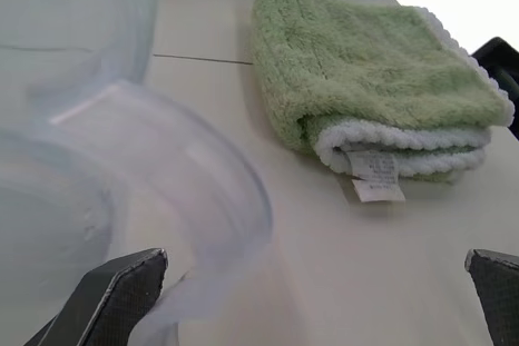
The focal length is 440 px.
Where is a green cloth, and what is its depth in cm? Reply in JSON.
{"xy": [366, 82], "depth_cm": 24.1}
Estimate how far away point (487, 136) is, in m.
0.236
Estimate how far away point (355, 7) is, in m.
0.297
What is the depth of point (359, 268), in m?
0.185
